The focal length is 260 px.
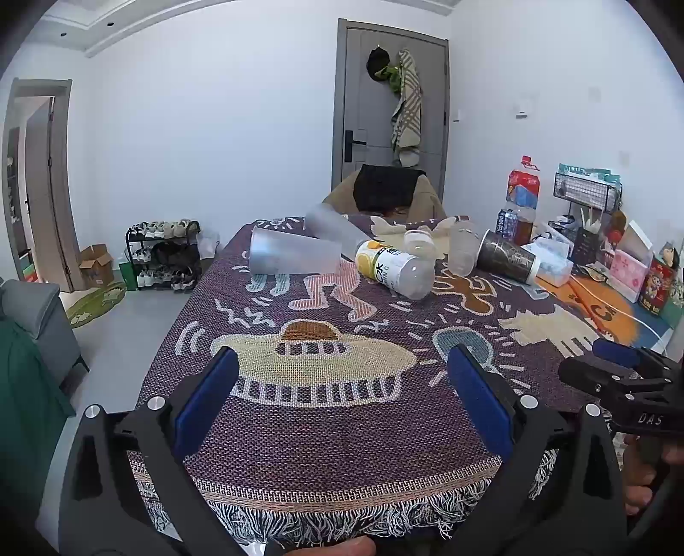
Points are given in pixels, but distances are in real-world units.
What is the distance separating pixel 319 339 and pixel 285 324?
0.05 m

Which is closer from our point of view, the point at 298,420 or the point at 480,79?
the point at 298,420

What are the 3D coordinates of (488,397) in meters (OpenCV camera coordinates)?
(0.049, 0.041, 0.071)

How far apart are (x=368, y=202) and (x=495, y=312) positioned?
925 mm

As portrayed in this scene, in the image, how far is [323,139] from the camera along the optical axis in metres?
1.69

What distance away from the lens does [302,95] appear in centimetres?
151.9

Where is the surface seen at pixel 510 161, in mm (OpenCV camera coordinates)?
(931, -625, 1133)

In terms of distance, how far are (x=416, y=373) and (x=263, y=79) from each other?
1.99 m

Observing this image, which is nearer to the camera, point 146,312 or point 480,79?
point 480,79

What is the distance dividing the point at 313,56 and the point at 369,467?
2.11 m

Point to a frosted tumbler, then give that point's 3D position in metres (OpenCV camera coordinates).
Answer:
[295,257], at (-0.078, -0.029, 0.437)

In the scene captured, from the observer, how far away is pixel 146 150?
1.46 metres

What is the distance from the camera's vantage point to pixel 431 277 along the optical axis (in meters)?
0.38

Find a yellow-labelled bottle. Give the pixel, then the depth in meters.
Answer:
(396, 267), 0.380 meters

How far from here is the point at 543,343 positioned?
0.943ft

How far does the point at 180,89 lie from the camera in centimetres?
131.0

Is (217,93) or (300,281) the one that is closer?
(300,281)

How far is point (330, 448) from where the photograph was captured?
179 mm

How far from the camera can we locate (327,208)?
0.60 metres
